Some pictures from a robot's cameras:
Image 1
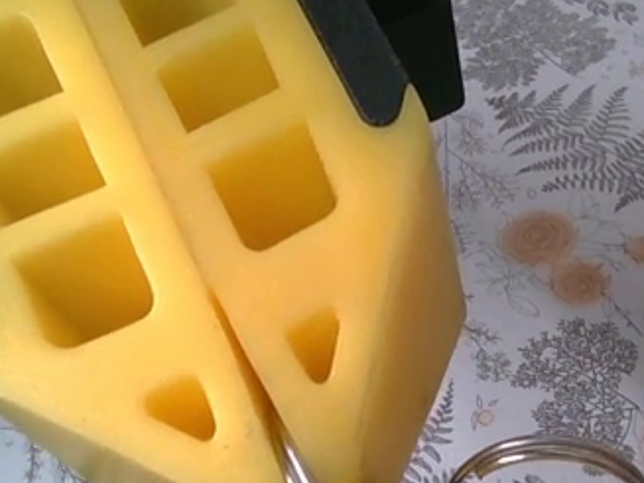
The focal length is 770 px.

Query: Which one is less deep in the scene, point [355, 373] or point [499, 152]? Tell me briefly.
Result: I'd say point [355, 373].
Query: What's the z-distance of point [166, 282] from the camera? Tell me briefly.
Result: Roughly 7.0 centimetres from the viewpoint.
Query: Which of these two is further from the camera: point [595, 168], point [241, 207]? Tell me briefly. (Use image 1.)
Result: Point [595, 168] is further.
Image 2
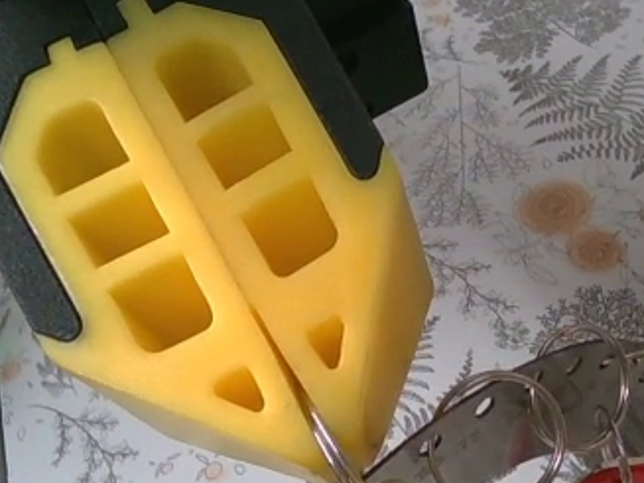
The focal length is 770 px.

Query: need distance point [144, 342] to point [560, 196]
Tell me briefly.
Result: Approximately 35.4 centimetres.
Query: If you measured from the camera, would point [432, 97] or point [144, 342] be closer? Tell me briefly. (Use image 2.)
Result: Point [144, 342].
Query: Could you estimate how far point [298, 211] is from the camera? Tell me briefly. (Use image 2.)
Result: Roughly 10.4 centimetres.
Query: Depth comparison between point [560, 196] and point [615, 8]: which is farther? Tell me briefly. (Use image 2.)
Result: Point [615, 8] sits farther back.
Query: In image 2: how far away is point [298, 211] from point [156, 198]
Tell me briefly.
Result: Approximately 1.8 centimetres.
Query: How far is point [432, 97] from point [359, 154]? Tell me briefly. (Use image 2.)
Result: approx 43.2 centimetres
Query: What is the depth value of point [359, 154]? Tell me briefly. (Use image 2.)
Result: About 10.1 centimetres.
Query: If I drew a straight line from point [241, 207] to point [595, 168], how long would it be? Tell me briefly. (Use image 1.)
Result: That's roughly 39.7 centimetres.
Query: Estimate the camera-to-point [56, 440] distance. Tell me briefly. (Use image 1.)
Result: Depth: 7.1 centimetres.
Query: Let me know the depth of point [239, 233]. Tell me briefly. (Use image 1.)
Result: 7.7 centimetres or so.
